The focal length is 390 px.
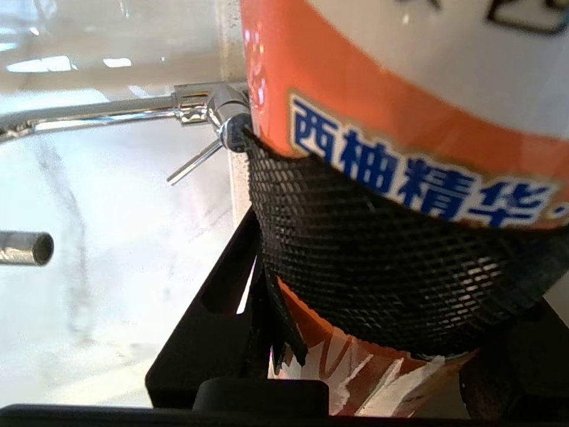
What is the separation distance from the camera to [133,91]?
0.471m

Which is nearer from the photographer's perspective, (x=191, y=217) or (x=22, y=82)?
(x=22, y=82)

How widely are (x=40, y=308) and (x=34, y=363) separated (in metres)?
0.137

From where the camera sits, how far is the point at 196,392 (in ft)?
0.233

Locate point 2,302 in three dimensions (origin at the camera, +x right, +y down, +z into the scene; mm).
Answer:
(-405, 130, 591)

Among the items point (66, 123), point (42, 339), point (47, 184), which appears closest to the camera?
point (66, 123)

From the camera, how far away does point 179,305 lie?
72.9cm

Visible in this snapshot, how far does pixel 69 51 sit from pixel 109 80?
45mm

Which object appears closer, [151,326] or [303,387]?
[303,387]

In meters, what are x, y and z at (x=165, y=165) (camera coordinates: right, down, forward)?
(-0.163, -0.067, 0.551)

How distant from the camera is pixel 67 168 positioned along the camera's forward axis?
510 millimetres

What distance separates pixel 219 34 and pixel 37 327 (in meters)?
0.532

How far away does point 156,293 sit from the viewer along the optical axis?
0.693m

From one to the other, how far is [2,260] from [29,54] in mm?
248

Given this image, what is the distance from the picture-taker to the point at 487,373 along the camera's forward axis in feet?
0.258

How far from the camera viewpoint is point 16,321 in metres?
0.618

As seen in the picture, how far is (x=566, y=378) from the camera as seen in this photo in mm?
67

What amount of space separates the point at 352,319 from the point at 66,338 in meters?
0.737

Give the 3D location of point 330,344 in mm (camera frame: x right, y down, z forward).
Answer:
(10, 28, 80)

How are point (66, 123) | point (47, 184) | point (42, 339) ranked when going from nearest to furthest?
1. point (66, 123)
2. point (47, 184)
3. point (42, 339)

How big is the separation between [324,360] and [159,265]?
61.4cm

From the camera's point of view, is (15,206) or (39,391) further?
(39,391)

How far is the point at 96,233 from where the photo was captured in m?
0.580
